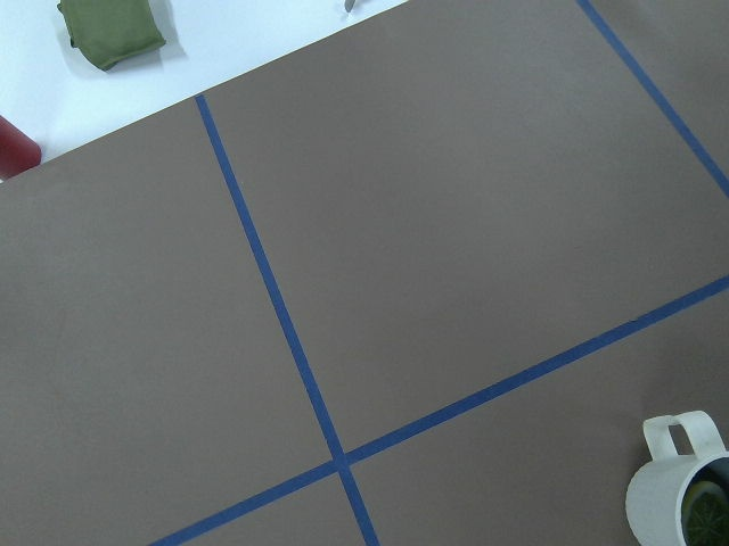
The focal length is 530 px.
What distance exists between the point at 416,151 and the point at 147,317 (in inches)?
11.71

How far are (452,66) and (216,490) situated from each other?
45.4cm

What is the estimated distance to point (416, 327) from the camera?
1.498 ft

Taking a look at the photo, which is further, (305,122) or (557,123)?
(305,122)

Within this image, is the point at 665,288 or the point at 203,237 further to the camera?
the point at 203,237

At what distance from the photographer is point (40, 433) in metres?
0.467

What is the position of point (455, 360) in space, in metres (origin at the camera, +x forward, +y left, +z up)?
(0.444, -0.075, -0.070)

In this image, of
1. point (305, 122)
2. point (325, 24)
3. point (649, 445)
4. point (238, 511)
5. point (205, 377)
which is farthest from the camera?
point (325, 24)

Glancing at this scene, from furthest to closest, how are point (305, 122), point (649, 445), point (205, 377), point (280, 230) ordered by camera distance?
1. point (305, 122)
2. point (280, 230)
3. point (205, 377)
4. point (649, 445)

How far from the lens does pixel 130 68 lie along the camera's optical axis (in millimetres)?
716

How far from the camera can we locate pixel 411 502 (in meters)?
0.413

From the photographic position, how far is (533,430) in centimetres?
41.9

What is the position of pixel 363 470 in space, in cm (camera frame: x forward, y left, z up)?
(42.5, 0.1, -15.6)

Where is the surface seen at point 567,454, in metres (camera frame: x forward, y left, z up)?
(0.411, -0.157, -0.139)

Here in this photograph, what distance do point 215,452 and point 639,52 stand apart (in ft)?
1.777

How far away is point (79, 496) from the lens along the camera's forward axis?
17.52 inches

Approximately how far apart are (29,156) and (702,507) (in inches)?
30.81

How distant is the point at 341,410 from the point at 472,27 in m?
0.407

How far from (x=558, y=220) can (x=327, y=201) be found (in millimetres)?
212

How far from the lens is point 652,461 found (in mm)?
396

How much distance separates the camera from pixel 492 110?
0.515 meters

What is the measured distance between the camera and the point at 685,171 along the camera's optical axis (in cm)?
47.2

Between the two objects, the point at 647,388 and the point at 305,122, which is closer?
the point at 647,388
